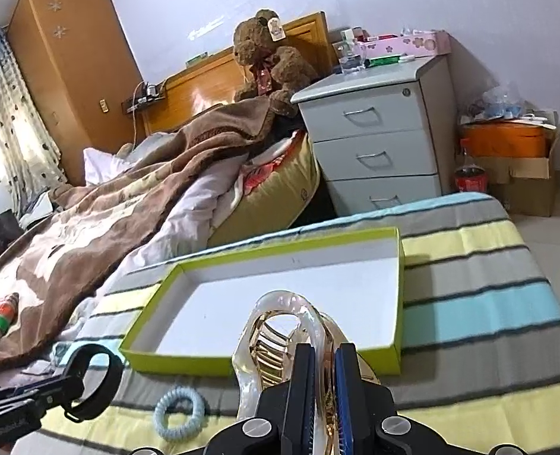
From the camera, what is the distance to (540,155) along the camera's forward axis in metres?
0.931

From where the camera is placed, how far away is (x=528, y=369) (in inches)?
7.48

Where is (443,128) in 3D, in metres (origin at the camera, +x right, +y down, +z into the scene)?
(0.490, -0.316, 1.015)

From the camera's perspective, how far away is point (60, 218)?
1658 mm

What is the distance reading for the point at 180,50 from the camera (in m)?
1.915

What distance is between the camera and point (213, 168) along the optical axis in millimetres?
1032

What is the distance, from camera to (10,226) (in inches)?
81.85

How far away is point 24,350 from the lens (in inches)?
23.65

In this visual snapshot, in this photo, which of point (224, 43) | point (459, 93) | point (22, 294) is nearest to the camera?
point (22, 294)

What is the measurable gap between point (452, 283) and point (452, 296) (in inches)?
0.68

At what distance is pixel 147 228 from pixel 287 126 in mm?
596

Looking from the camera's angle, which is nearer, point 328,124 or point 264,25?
point 328,124

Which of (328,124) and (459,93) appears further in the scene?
(459,93)

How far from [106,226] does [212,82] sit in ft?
3.358

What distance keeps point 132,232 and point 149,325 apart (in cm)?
63.7

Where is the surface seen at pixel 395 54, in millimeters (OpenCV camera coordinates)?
(372, -596, 1097)

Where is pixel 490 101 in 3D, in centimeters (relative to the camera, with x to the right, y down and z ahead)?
(69.2, -44.5, 103.5)

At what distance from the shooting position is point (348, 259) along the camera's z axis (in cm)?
37.2

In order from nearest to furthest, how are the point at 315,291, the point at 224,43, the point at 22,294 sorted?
the point at 315,291, the point at 22,294, the point at 224,43

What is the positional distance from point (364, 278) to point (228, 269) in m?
0.165

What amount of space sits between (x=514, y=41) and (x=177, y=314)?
4.303ft

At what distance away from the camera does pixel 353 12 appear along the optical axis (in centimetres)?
126.2
